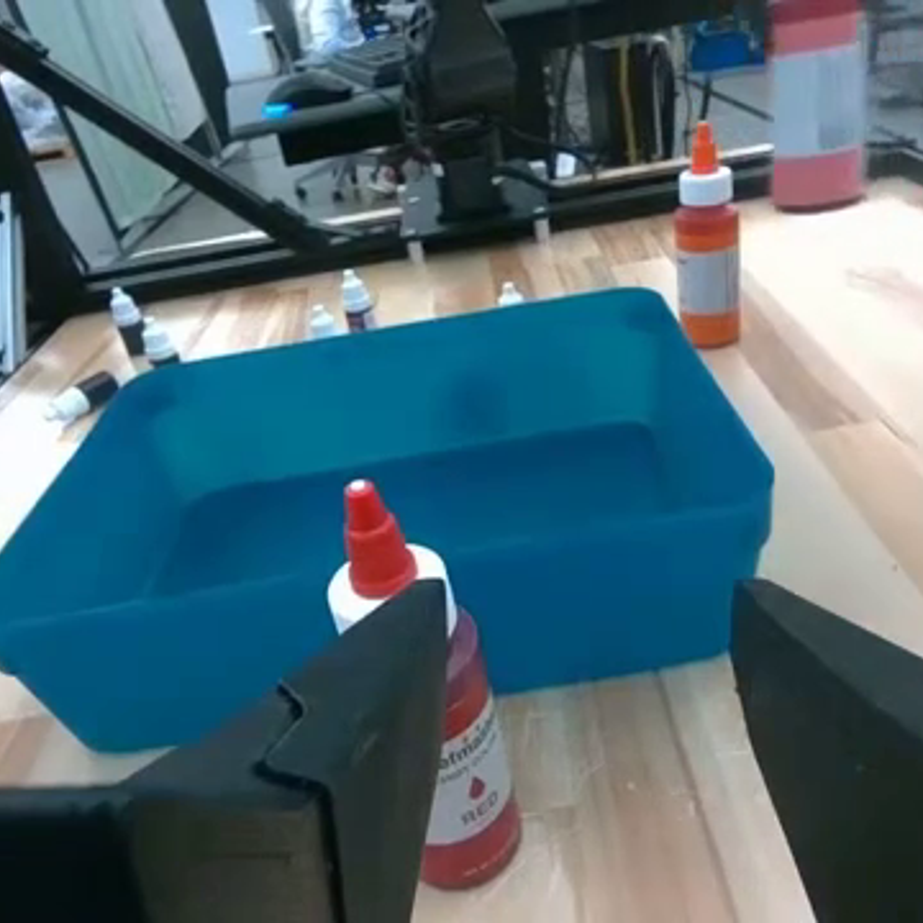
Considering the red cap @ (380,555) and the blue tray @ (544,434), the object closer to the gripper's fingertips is the red cap.
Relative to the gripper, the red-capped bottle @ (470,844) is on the left.
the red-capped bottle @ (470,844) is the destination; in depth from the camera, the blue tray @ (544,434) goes closer
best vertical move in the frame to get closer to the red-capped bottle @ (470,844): down
